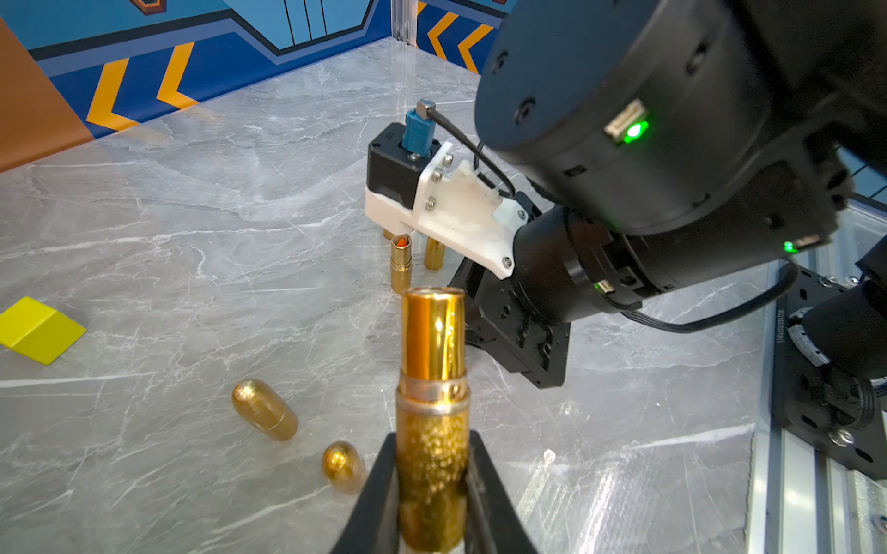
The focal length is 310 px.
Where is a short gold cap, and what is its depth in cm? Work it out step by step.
Pixel: (445, 360)
Edges: (402, 334), (464, 334)
Span in pixels = 464 - 402 = 62 px
Actual span ≈ 1.5 cm
Distance = focal length × actual span / span in pixels = 310 × 1.5 / 62 = 7.5 cm
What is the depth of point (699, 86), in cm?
6.4
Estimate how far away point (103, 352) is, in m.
0.23
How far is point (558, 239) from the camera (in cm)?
15.1
